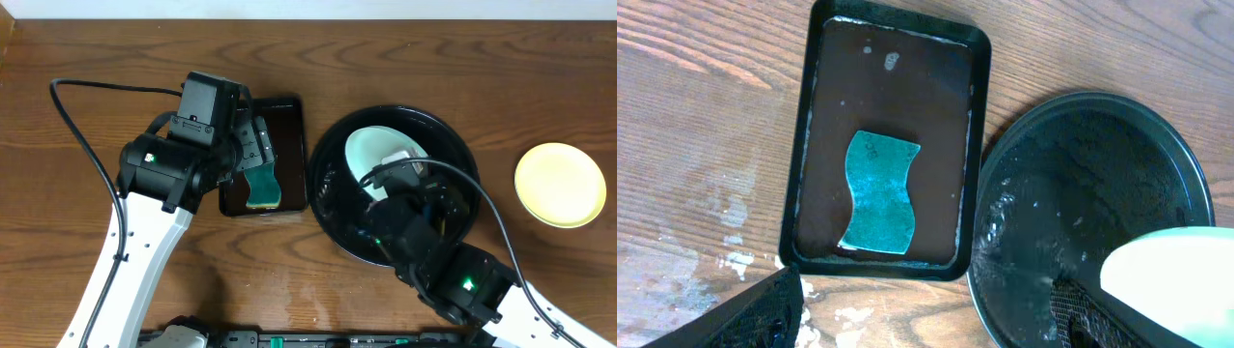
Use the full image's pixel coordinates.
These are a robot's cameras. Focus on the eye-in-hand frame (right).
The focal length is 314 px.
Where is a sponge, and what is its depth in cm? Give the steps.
Position in the image: (880, 193)
Edges: (875, 251), (885, 135)
Size in the image = √((885 − 875)² + (251 − 135)²) = 116 px
Actual size ≈ 11.9 cm
Distance = focal length × actual size ÷ size in the image = 314 × 11.9 ÷ 116 = 32.2 cm
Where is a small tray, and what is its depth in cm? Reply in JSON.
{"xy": [906, 87], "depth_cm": 34.9}
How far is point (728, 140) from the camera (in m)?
0.312
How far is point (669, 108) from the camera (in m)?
0.301
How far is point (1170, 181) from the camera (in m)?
0.423
